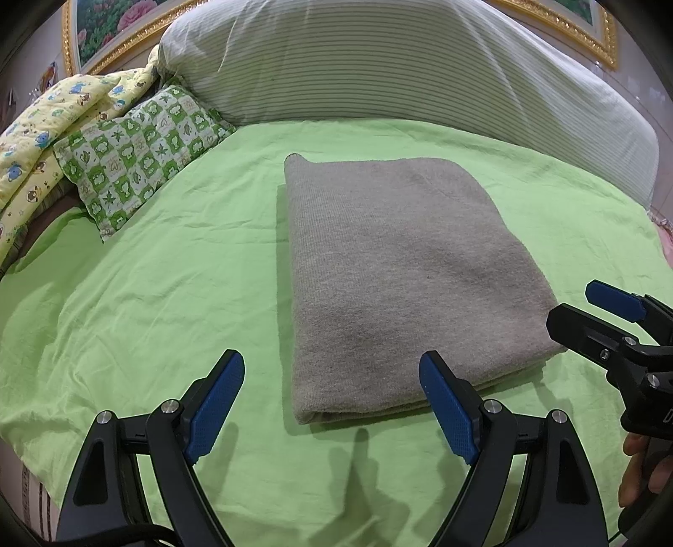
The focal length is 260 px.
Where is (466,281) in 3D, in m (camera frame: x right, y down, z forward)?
(0.100, -0.001, 0.175)

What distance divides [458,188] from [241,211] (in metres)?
0.268

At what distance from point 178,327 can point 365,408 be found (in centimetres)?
18.7

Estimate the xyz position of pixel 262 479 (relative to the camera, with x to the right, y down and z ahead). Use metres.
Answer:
(-0.049, 0.136, 0.136)

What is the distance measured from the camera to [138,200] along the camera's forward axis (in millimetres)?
357

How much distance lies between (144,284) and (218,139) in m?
0.363

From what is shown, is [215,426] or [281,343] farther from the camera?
[281,343]

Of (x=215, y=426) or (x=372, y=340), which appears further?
(x=372, y=340)

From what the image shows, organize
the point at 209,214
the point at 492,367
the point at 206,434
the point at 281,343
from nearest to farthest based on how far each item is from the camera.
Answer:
the point at 206,434 < the point at 492,367 < the point at 281,343 < the point at 209,214

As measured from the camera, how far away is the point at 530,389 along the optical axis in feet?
0.528

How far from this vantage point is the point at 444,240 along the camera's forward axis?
0.196m

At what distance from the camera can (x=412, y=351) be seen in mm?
155

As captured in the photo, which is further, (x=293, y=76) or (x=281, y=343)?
(x=293, y=76)

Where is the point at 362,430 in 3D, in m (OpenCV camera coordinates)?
(0.021, 0.101, 0.157)

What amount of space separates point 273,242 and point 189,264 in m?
0.103

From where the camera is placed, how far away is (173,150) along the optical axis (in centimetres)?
39.2

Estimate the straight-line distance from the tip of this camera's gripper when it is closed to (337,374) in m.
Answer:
0.028

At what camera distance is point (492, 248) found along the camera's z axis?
0.184 metres

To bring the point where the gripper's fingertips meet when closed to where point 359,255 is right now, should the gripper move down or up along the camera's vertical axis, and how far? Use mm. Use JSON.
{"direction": "up", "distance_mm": 55}

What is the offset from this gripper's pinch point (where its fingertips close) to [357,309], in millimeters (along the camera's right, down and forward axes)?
(16, -18, 36)

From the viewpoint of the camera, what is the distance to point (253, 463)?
0.144 meters

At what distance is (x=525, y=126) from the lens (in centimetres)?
33.2

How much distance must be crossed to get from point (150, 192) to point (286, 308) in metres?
0.382

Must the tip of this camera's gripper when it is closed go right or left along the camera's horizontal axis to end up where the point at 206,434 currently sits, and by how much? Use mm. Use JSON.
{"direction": "left", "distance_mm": 43}

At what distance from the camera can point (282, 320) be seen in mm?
217

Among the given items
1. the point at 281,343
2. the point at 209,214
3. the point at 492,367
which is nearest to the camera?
the point at 492,367

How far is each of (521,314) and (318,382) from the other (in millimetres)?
159
